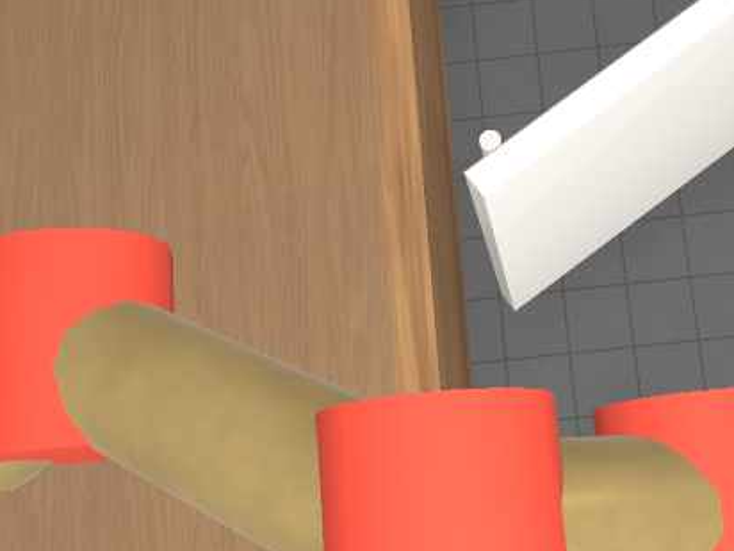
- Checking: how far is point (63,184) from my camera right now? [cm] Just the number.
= 183.1
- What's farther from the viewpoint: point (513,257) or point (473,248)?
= point (473,248)
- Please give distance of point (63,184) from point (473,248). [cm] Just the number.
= 122.7
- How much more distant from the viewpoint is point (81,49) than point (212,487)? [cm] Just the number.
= 141.5
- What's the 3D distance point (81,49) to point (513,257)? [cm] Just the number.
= 143.9
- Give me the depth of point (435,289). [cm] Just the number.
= 54.2
